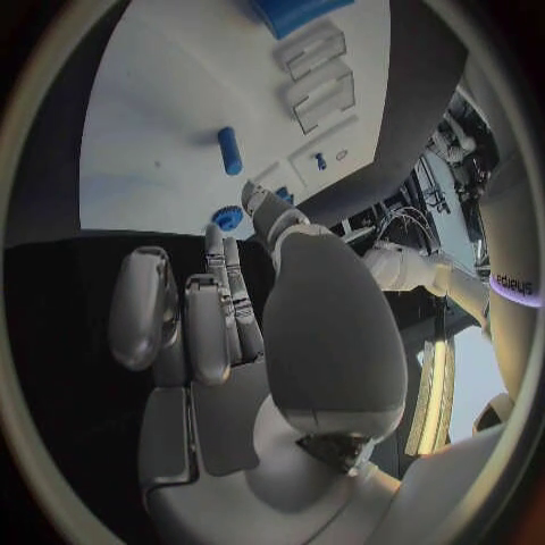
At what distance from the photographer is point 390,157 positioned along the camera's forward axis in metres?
0.250

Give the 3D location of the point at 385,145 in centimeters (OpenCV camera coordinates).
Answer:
(23.3, -20.1, 21.0)

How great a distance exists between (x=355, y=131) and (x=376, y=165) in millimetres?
169

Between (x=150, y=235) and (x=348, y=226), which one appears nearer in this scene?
(x=150, y=235)

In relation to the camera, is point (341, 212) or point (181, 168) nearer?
point (181, 168)

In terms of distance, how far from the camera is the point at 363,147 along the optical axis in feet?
0.671

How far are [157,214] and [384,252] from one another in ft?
1.560

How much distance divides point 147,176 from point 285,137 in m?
0.164

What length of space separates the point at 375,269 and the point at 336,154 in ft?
0.777

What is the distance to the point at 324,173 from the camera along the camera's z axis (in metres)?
0.253

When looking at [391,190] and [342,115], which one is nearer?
[342,115]

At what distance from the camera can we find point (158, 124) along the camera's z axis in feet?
0.276

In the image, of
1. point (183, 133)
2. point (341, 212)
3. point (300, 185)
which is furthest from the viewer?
point (341, 212)

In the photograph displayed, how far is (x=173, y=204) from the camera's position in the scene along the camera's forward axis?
0.183 m

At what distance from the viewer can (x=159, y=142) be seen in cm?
9.8

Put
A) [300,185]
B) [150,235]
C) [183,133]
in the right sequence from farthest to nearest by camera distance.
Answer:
[300,185], [150,235], [183,133]

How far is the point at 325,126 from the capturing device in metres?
0.154

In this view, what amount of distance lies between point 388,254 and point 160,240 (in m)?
0.504

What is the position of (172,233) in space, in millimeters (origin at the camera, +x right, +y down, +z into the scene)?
(-179, -57, 245)

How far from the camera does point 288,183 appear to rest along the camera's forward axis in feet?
0.819

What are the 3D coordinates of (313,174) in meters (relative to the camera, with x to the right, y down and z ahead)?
(0.082, -0.141, 0.247)

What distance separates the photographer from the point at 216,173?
0.169 meters

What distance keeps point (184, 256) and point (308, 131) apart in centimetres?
27.1
